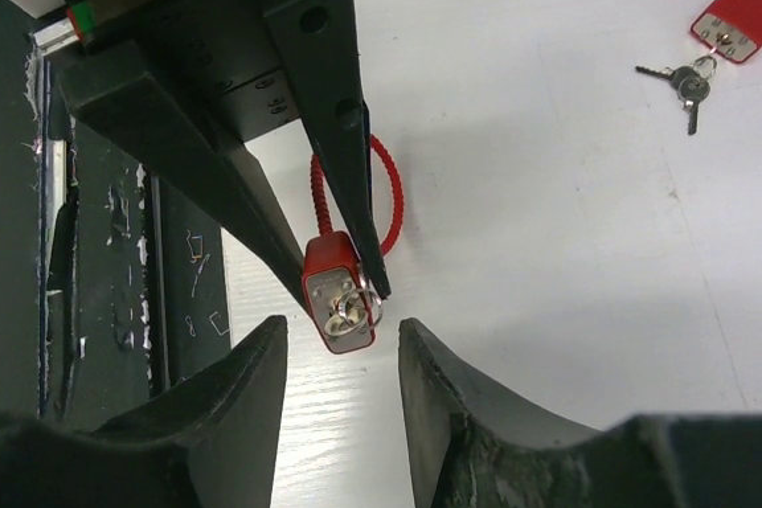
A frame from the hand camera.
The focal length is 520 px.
Operator: does the tool need to go right to center on the key near x=693, y=89
Robot: Yep.
Operator: How far does the TCP still need to travel forward to reach the level of the small red lock near x=341, y=300 (cm)? Tell me briefly.
Robot: 1.6 centimeters ahead.
